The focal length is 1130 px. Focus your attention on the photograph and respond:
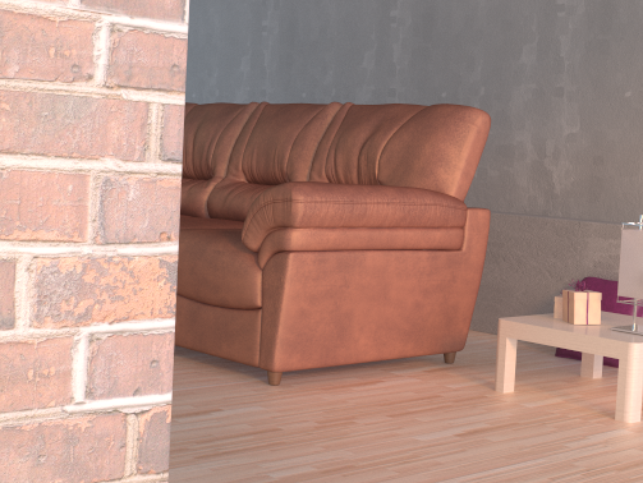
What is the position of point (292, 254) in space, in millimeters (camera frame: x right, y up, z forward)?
(-89, -41, 3542)

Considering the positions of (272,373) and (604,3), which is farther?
(604,3)

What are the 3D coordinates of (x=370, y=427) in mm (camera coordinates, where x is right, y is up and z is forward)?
(135, -513, 3129)

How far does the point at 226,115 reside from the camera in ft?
16.8

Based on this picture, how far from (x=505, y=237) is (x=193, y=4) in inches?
118

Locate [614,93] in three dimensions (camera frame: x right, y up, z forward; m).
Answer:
(1.22, 0.62, 4.66)

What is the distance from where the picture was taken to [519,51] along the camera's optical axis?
505 centimetres

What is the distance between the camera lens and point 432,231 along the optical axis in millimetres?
3913

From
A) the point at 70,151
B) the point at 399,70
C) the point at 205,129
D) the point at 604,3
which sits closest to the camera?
the point at 70,151

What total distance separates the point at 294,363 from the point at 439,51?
7.55 feet

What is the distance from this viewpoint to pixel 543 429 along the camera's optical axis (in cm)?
318

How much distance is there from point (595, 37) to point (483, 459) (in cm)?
248

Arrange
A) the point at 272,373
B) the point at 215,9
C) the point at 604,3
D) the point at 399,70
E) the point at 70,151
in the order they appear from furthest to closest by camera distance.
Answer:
the point at 215,9
the point at 399,70
the point at 604,3
the point at 272,373
the point at 70,151

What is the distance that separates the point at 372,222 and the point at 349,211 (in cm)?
12

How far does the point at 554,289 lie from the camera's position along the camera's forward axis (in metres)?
4.70

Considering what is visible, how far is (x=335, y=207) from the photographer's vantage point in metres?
3.58

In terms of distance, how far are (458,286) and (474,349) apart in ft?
1.80

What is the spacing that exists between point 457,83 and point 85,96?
15.1 ft

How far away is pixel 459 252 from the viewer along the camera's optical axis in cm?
404

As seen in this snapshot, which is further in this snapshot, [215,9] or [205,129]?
[215,9]

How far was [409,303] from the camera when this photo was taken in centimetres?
392

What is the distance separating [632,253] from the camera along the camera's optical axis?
3.49m

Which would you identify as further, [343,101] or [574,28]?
[343,101]
